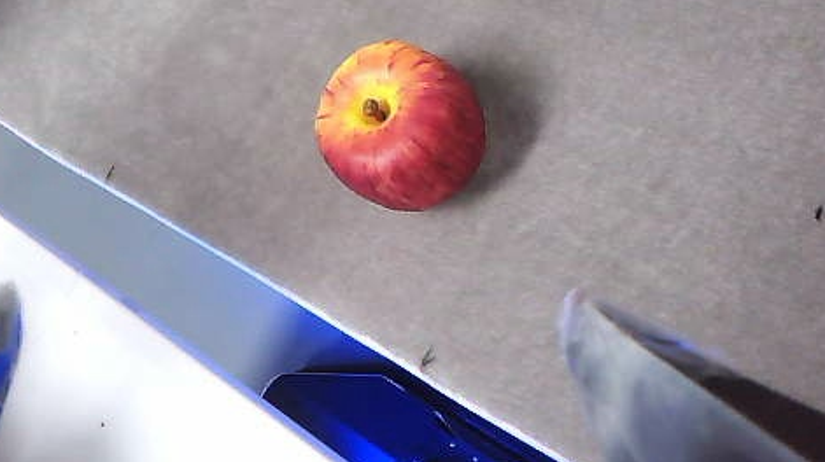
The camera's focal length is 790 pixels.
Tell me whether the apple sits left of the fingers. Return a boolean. False
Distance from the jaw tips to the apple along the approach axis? ~0.188 m.
